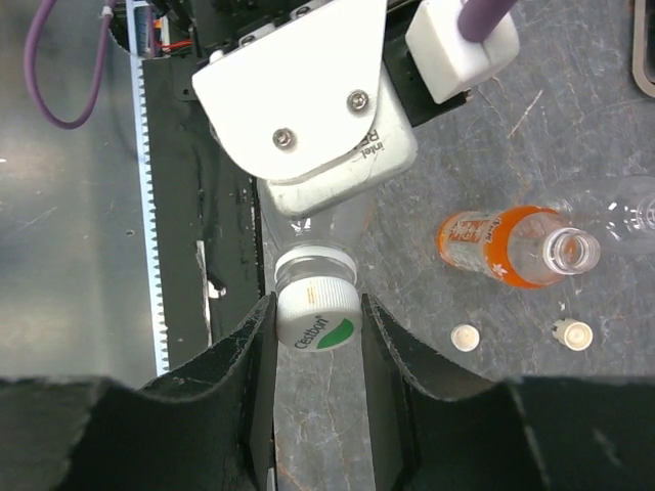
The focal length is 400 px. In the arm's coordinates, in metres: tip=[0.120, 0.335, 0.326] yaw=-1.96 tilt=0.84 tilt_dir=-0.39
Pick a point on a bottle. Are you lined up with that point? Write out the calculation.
Bottle: pixel (524, 246)
Going straight down, the gripper lands at: (320, 302)
Gap right in the picture ≈ 0.141 m
Gap up in the picture ≈ 0.017 m
Picture right, in the arm's axes = (cos(yaw), sin(yaw)) = (cos(-1.96), sin(-1.96)) = (-0.379, -0.925)
Picture up, in the arm's axes = (-sin(yaw), cos(yaw)) = (0.925, -0.379)
Move = gap right * picture right + gap up * picture up = 0.141 * (-0.379, -0.925) + 0.017 * (0.925, -0.379) = (-0.038, -0.137) m
New position = tip + move = (0.120, 0.335) + (-0.038, -0.137) = (0.082, 0.198) m
Distance to move = sqrt((-0.038)^2 + (-0.137)^2) = 0.142 m
Lined up (within 0.02 m)? 0.142 >= 0.02, so no
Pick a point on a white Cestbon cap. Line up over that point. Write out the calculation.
White Cestbon cap: pixel (571, 332)
Going straight down, the gripper lands at: (320, 302)
Gap right in the picture ≈ 0.283 m
Gap up in the picture ≈ -0.086 m
Picture right, in the arm's axes = (cos(yaw), sin(yaw)) = (cos(-1.96), sin(-1.96)) = (-0.379, -0.925)
Picture up, in the arm's axes = (-sin(yaw), cos(yaw)) = (0.925, -0.379)
Move = gap right * picture right + gap up * picture up = 0.283 * (-0.379, -0.925) + (-0.086) * (0.925, -0.379) = (-0.187, -0.229) m
New position = tip + move = (0.120, 0.335) + (-0.187, -0.229) = (-0.067, 0.106) m
Distance to move = sqrt((-0.187)^2 + (-0.229)^2) = 0.296 m
Lined up already (within 0.02 m)? 0.296 >= 0.02, so no
